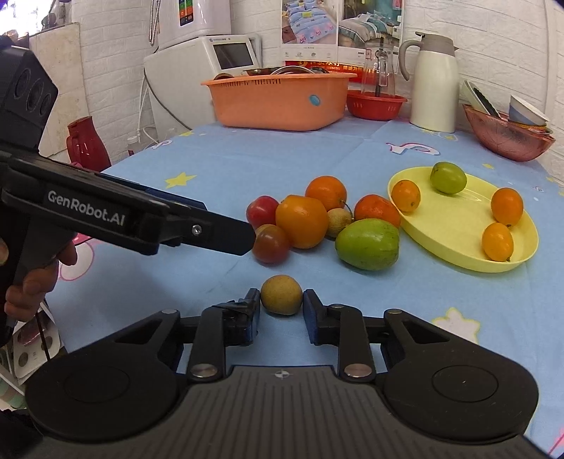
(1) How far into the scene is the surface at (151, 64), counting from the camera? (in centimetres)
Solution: Close to 79.7 centimeters.
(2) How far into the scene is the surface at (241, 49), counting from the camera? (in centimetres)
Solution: Close to 75.5 centimeters.
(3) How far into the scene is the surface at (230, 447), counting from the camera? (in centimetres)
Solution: Close to 3.3 centimeters.
